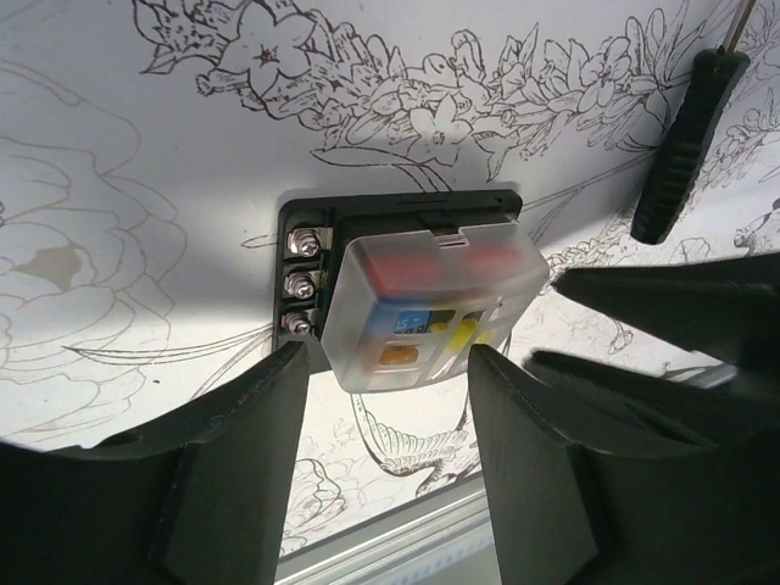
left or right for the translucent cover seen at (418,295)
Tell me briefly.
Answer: Looks like right.
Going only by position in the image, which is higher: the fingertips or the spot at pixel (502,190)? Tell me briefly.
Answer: In the image, the spot at pixel (502,190) appears higher than the fingertips.
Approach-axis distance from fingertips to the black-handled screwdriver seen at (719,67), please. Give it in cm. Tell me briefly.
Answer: 7.8 cm or so.
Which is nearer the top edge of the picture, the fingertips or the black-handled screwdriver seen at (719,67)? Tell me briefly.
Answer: The black-handled screwdriver seen at (719,67) is closer to the top edge than the fingertips.
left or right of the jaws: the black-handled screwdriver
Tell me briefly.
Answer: Right, I think.
